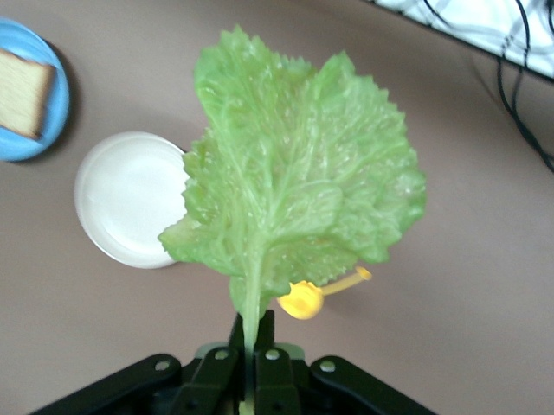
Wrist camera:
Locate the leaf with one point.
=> x=294, y=186
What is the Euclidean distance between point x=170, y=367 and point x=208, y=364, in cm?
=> 1.2 centimetres.
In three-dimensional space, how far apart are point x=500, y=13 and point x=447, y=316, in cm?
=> 43.6 centimetres.
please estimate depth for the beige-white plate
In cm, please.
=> 51.3 centimetres.
